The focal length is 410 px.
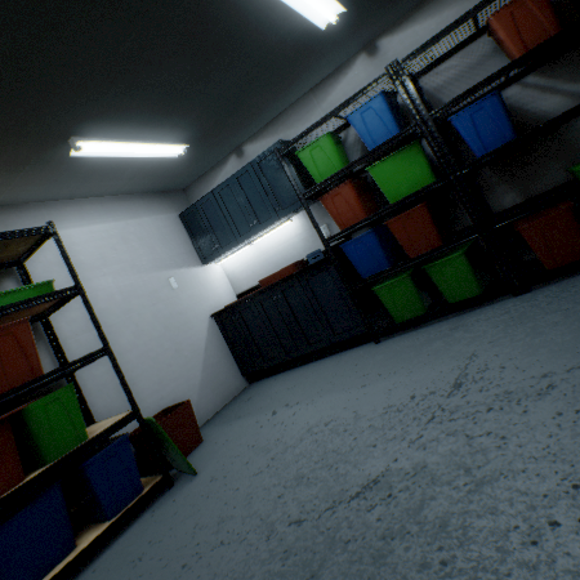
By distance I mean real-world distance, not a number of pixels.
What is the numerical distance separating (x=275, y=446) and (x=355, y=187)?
7.26ft

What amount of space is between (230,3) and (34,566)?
3220 mm

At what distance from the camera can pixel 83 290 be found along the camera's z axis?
276 centimetres

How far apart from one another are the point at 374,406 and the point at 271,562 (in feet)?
3.66

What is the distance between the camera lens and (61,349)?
3071mm

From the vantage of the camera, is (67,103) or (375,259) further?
(375,259)

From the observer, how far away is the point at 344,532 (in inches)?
62.6

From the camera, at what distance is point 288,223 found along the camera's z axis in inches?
176

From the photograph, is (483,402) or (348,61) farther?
(348,61)

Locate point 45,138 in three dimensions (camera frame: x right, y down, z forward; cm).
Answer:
(-166, -103, 256)

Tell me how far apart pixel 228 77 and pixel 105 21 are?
127cm

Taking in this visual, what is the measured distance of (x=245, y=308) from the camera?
444 cm

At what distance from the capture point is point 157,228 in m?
4.46

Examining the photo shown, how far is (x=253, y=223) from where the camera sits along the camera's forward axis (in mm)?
4387

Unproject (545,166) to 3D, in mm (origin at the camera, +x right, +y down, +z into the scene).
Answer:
(2023, -1004, 3449)

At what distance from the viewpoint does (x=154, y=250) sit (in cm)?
429

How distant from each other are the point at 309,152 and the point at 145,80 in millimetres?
1627

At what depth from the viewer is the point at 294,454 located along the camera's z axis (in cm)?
241

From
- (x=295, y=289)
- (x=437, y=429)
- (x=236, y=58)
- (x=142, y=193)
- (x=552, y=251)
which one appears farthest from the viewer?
(x=142, y=193)

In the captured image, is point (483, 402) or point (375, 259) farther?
point (375, 259)

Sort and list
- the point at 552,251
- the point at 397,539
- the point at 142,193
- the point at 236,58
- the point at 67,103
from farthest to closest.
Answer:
the point at 142,193 > the point at 552,251 > the point at 236,58 > the point at 67,103 > the point at 397,539

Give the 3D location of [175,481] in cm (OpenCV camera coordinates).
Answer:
(-79, 128, 287)

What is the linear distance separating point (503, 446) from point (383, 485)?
0.47 metres
